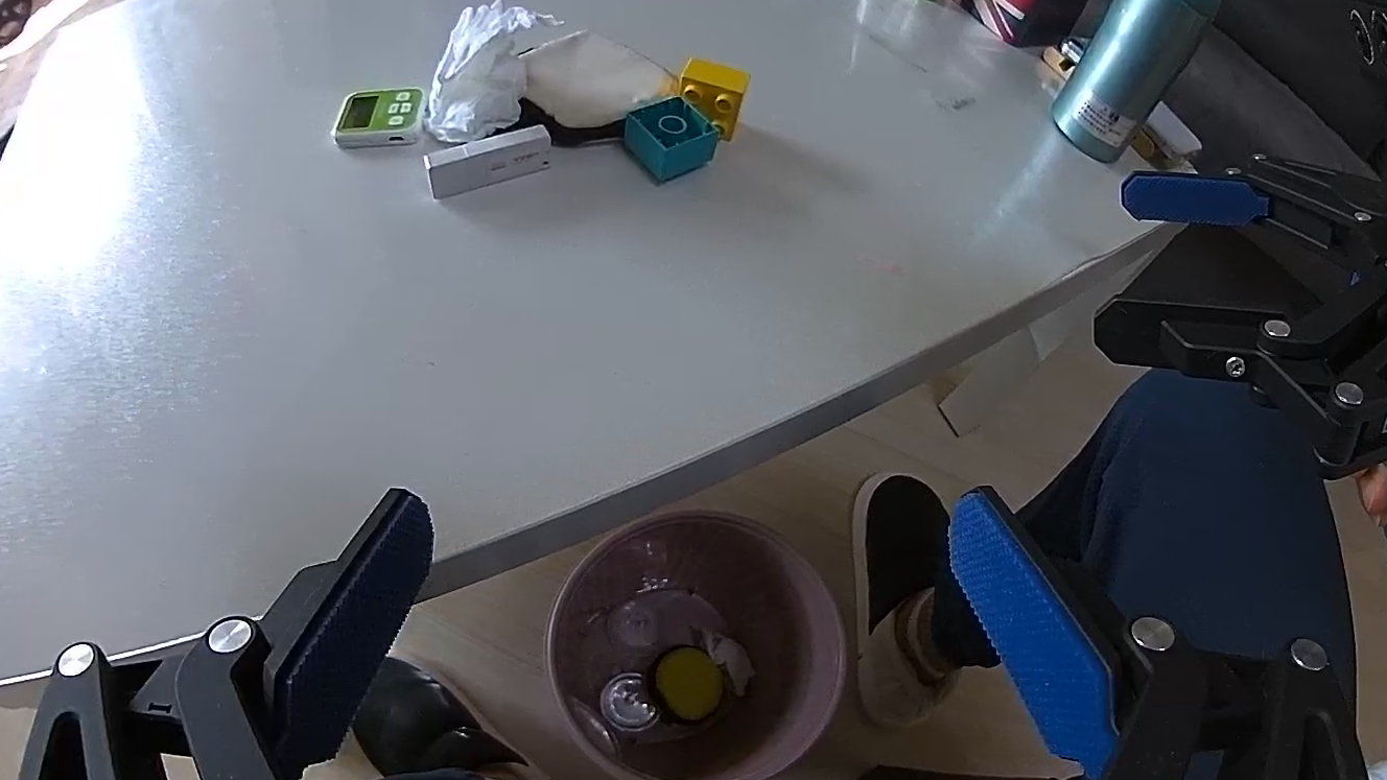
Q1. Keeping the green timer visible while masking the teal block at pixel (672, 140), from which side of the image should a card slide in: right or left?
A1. Right

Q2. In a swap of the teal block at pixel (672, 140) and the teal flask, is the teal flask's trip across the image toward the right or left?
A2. Left

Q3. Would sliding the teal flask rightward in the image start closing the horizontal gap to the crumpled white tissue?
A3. No

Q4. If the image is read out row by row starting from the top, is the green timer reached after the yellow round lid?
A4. No

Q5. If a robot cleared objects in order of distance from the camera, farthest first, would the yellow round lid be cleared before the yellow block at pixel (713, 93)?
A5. Yes

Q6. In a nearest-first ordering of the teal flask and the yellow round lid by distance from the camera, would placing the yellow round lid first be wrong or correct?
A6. Wrong

